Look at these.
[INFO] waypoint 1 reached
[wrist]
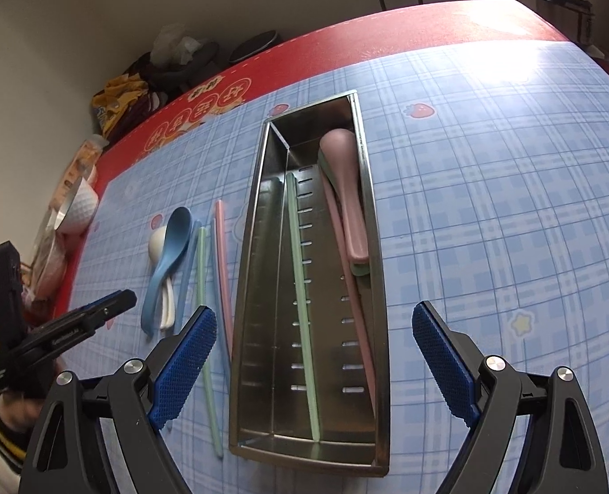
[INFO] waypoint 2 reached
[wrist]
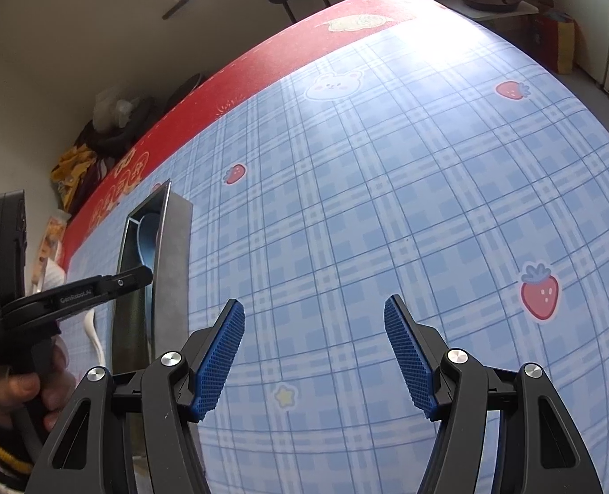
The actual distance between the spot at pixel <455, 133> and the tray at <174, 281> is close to 253 millimeters.
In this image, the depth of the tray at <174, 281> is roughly 221 millimeters.
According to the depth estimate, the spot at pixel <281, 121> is 260 millimeters from the camera.
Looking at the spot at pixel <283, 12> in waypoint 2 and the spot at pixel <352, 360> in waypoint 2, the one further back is the spot at pixel <283, 12> in waypoint 2.
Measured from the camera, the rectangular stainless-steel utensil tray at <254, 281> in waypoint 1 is 187 millimeters away.
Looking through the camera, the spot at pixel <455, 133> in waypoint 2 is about 159 millimeters away.
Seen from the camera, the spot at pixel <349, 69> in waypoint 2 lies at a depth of 242 millimeters.
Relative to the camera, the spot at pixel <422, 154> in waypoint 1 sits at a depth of 206 millimeters.
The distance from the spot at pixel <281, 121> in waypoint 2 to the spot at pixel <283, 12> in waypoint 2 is 1001 millimeters.
